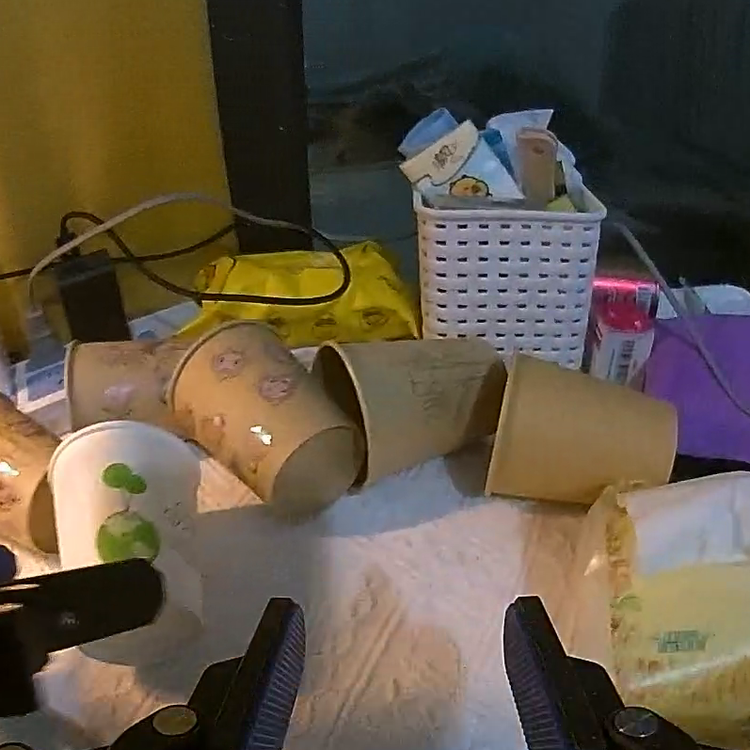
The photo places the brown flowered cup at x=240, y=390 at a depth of 25.9 centimetres.
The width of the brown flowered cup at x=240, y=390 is 5.8 centimetres.
